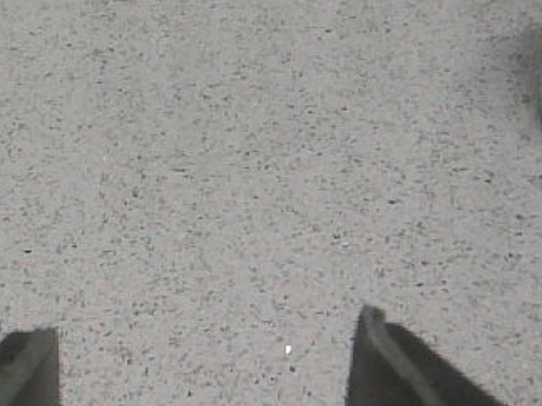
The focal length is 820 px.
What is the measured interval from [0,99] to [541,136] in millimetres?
265

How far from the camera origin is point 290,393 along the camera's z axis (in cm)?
31.7

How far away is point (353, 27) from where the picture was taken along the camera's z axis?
0.442 meters

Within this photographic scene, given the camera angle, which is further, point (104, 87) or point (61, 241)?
point (104, 87)

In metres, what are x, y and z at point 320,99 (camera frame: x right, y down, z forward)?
(0.024, -0.052, 0.411)

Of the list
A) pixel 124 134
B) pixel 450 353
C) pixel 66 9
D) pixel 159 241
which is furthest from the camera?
pixel 66 9

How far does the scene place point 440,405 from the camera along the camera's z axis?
3.65 inches

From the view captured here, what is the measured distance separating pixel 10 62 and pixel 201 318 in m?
0.190

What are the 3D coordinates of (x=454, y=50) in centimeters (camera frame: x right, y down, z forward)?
(9.3, -7.8, 43.1)

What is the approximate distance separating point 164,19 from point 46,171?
0.391 ft

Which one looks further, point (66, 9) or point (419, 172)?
point (66, 9)

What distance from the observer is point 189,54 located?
43.2 centimetres

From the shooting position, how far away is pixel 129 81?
1.378 ft

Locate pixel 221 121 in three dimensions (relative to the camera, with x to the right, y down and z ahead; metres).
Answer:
(-0.024, -0.040, 0.402)

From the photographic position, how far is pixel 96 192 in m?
0.376

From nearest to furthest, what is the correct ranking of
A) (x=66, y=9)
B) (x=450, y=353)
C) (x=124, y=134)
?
(x=450, y=353)
(x=124, y=134)
(x=66, y=9)

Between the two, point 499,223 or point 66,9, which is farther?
point 66,9

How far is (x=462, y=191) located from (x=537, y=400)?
0.099 meters

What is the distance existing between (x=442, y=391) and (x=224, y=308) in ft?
0.809

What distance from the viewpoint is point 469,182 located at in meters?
0.378

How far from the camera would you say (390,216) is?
36.7 centimetres

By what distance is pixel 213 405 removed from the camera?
0.313m

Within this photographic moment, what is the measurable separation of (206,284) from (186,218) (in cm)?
3.6
